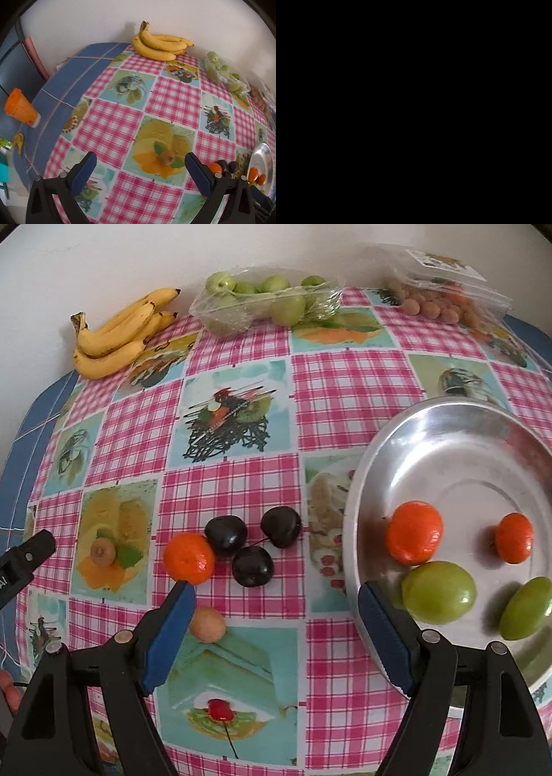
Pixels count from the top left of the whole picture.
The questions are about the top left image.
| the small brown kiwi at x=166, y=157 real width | 2.7 centimeters. |
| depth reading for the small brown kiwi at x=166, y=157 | 15.8 centimeters. |
